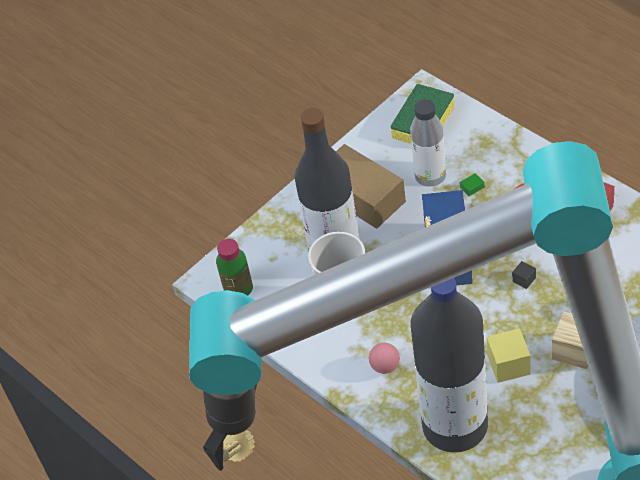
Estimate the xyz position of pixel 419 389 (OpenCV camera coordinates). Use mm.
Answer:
(126, 190, 1886)

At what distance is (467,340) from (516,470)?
249mm

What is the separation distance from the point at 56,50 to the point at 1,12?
0.778ft

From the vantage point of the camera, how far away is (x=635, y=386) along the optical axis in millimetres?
1639

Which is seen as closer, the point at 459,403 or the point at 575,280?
the point at 575,280

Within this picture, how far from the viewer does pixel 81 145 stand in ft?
11.927

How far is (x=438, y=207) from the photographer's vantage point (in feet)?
6.941

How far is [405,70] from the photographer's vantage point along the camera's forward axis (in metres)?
3.669

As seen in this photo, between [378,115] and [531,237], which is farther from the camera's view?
[378,115]

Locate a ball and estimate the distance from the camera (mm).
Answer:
(384, 358), 2012 mm

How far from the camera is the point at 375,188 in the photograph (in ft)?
7.168

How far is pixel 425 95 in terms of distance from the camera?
91.51 inches

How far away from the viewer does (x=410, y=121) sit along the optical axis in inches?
90.29

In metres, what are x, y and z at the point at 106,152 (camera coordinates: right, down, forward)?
(-0.519, -0.213, 3.611)

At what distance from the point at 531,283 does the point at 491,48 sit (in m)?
1.666

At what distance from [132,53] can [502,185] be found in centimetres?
180.5

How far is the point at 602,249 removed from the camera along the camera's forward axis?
1452 mm

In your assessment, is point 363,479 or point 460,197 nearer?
point 460,197
